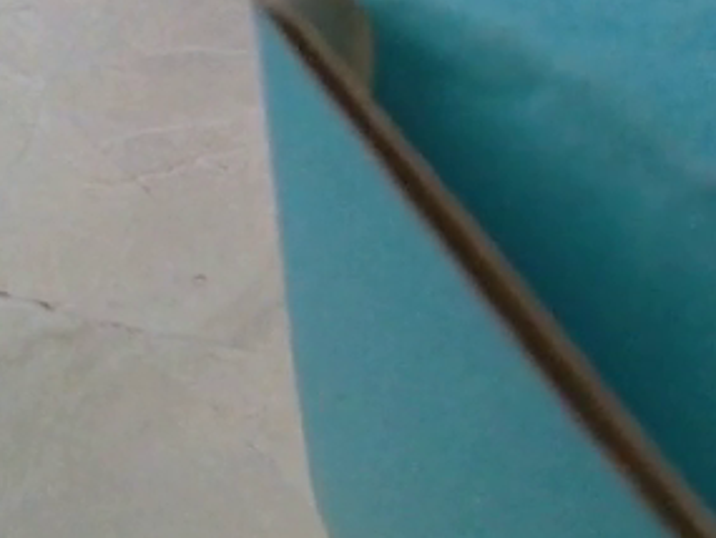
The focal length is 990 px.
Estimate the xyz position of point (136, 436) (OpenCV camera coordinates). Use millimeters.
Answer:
(-34, 26, 155)

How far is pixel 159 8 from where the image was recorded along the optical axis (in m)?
0.198

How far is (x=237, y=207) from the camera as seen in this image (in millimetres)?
177

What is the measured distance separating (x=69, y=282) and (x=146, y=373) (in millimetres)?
21

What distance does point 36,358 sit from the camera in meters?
0.159

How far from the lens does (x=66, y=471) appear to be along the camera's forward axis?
151 millimetres

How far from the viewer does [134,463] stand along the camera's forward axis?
0.153 metres

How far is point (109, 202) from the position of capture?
0.573 ft

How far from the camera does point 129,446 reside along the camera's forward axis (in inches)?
6.05

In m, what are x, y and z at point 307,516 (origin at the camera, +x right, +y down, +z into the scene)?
(-0.007, 0.037, 0.151)

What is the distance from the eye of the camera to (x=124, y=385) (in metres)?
0.158

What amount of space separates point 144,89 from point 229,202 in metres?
0.030

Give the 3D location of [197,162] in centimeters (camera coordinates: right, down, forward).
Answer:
(-2.9, -1.9, 18.1)

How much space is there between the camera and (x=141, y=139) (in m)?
0.182
